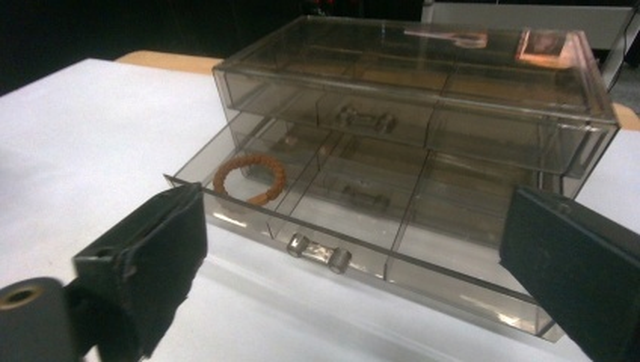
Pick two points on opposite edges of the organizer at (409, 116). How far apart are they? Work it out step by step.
Physical size ≈ 23.2 cm
Opposite edges: (215, 74), (577, 190)
Apparent size = √((577 − 215)² + (190 − 74)²) = 380 px
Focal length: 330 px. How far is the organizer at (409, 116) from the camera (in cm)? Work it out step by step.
Distance from the camera = focal length × physical size ÷ apparent size = 330 × 23.2 ÷ 380 = 20.1 cm
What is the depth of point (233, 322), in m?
0.199
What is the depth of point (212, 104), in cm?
41.3
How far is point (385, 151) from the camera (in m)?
0.209
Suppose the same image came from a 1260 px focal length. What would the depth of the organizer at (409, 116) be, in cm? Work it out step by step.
Distance from the camera = focal length × physical size ÷ apparent size = 1260 × 23.2 ÷ 380 = 76.9 cm
